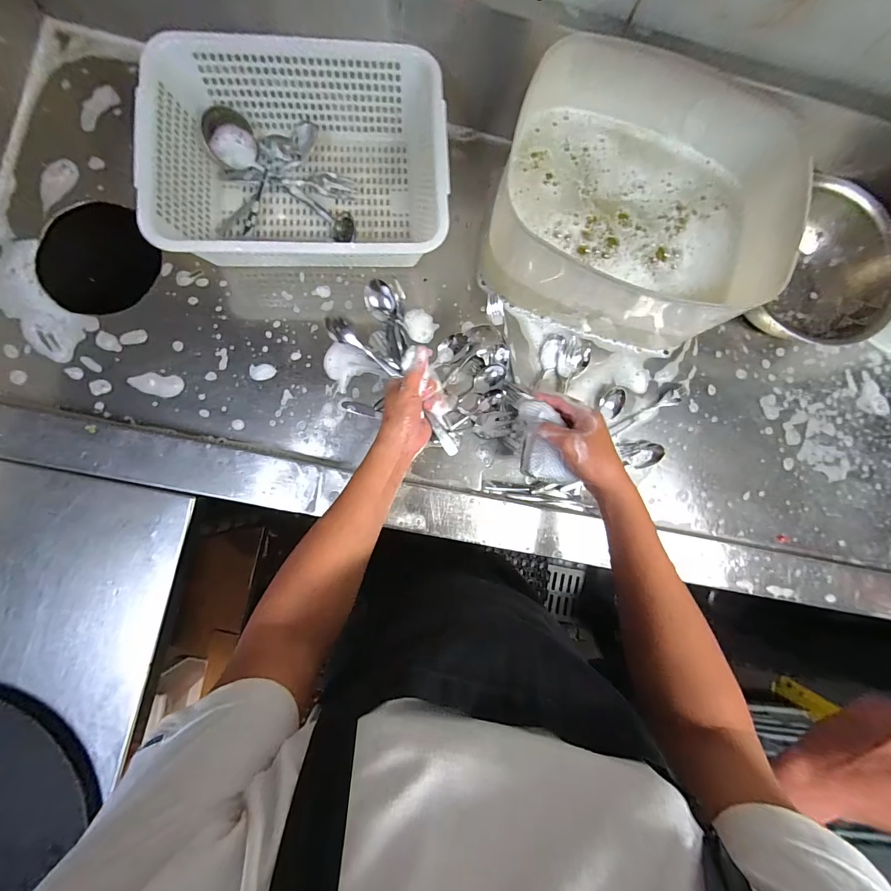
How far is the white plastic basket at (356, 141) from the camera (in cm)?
56.9
